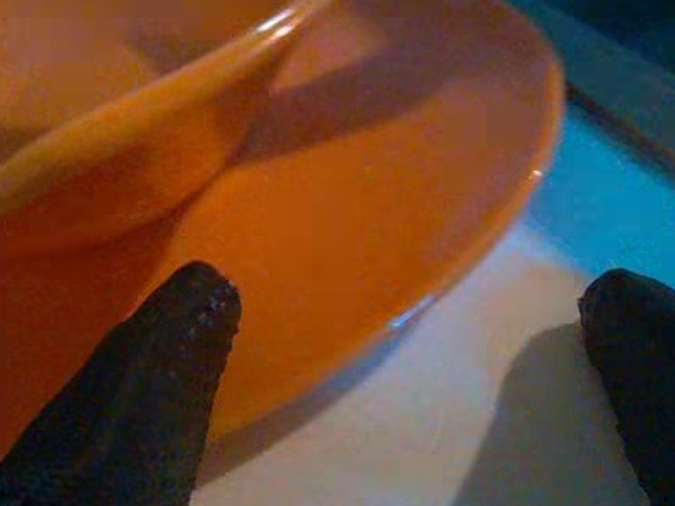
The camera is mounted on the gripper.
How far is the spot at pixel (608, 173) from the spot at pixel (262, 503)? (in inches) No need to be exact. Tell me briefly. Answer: I get 4in.
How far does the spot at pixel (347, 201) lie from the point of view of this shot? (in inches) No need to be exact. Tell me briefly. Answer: Its depth is about 5in.
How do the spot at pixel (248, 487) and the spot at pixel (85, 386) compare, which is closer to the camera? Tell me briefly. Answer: I'd say the spot at pixel (85, 386).
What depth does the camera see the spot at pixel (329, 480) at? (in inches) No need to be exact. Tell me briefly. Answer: Estimated at 4in.
